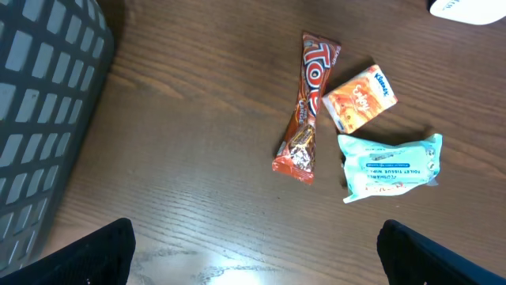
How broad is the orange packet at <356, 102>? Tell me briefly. I'd put it at 5.2 cm.
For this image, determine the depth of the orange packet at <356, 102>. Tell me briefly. Around 29.7 cm.
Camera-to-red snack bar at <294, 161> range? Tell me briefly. It's 30.0 cm away.
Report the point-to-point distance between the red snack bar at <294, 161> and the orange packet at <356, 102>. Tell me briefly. Around 9.9 cm.
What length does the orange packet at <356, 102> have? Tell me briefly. Roughly 7.5 cm.
